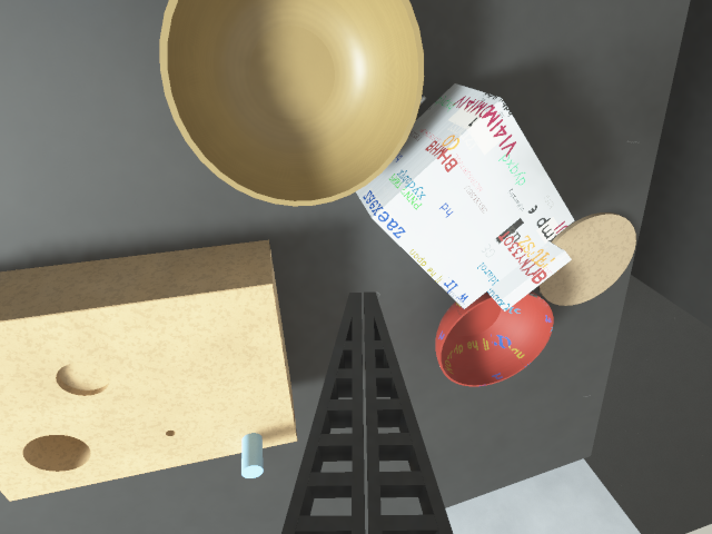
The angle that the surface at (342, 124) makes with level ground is 38°.
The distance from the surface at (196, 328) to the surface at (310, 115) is 14.5 cm.
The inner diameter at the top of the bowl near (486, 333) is 9.8 cm.
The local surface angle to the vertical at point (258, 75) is 90°.
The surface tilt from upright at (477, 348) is 47°.
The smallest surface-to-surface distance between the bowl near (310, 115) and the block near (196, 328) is 4.6 cm.
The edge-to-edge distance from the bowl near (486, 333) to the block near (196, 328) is 12.0 cm.
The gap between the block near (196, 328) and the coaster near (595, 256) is 22.5 cm.
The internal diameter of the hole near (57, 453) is 3.8 cm.
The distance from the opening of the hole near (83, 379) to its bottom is 0.4 cm.
